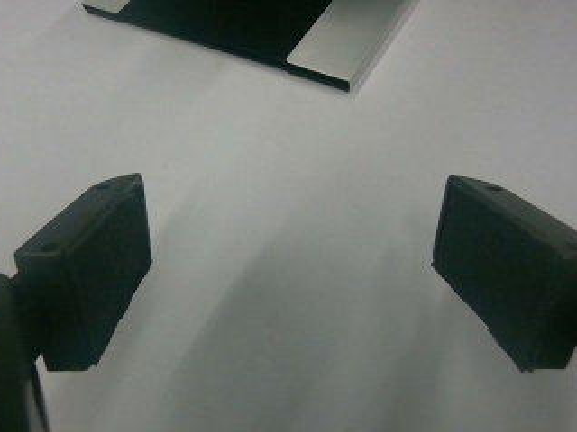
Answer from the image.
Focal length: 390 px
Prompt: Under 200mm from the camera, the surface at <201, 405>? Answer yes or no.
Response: Yes.

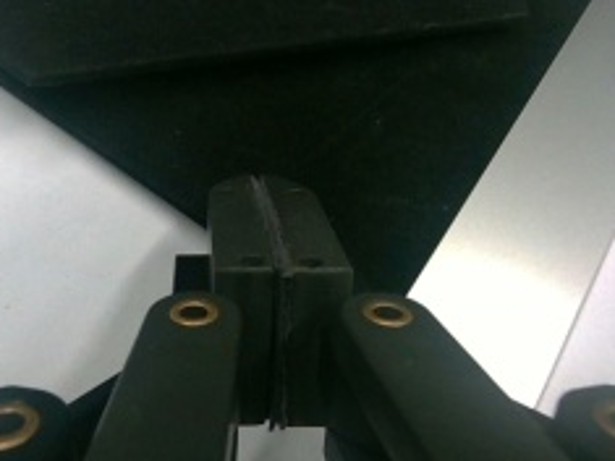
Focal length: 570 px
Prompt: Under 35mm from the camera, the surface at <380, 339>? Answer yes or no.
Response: No.

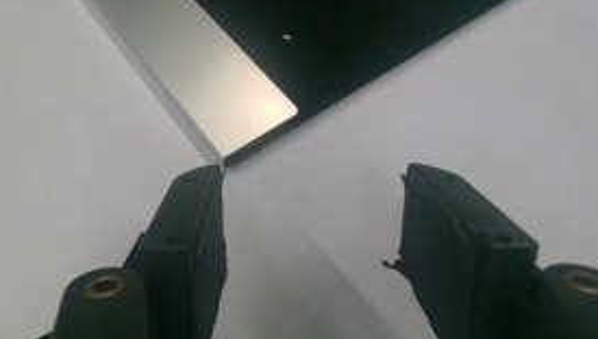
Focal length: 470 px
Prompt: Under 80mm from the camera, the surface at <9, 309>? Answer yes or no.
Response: No.

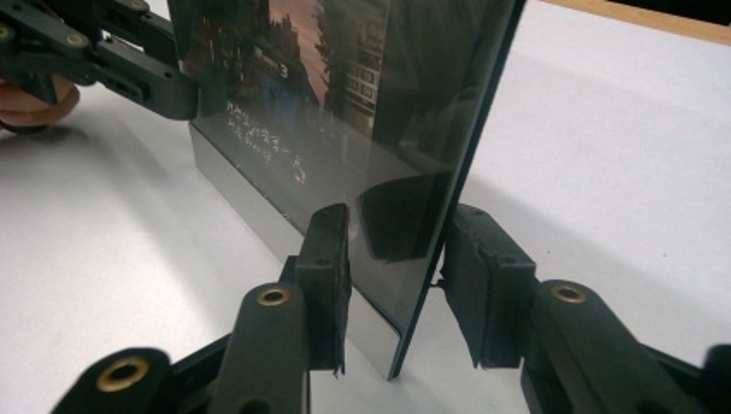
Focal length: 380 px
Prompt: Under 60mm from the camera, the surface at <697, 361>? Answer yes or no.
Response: No.

